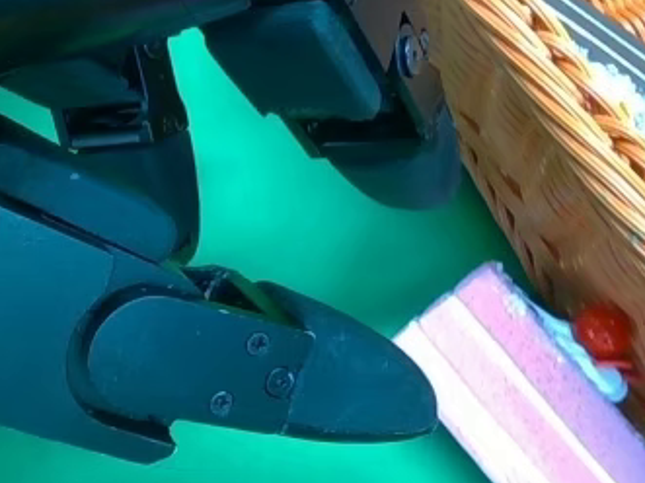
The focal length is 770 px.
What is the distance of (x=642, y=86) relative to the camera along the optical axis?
0.22m

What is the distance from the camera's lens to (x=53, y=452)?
187mm

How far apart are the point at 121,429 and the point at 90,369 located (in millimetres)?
11

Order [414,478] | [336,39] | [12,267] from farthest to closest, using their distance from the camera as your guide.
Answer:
[414,478] → [336,39] → [12,267]

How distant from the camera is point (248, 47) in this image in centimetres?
13.6

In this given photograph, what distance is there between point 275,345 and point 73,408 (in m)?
0.03

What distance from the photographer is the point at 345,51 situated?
0.436 ft

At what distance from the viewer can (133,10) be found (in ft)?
0.26

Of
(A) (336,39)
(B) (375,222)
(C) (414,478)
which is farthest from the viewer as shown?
(B) (375,222)

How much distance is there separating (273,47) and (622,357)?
4.93 inches

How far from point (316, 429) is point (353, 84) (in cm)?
6.1

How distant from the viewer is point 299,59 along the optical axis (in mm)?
135

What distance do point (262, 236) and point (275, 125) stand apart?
3.9 cm

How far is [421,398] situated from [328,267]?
0.10 metres

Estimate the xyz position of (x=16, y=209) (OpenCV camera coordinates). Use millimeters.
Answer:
(-37, -4, 92)

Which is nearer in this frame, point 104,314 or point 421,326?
point 104,314

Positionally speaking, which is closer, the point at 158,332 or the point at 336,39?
the point at 158,332

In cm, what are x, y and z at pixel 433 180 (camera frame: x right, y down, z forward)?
(2.6, -1.4, 17.6)

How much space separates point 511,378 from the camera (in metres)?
0.19

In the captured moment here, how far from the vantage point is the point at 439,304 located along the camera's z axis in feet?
0.65

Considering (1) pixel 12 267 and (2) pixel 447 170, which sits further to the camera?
(2) pixel 447 170

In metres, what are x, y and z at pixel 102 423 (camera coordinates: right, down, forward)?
(-0.029, 0.024, 0.102)

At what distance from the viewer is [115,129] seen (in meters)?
0.14
